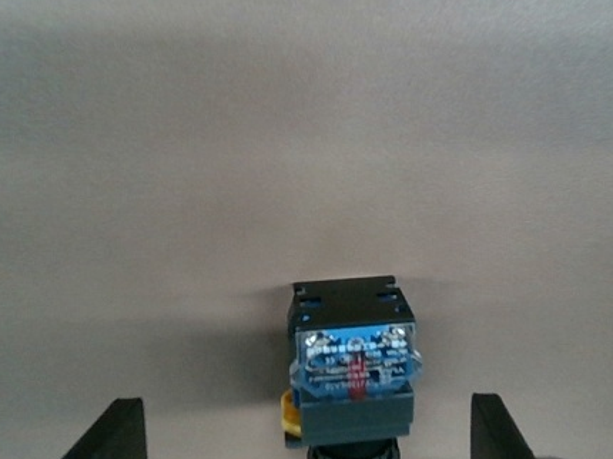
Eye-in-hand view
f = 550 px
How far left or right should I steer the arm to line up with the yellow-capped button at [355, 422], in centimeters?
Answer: 1.3 cm to the right
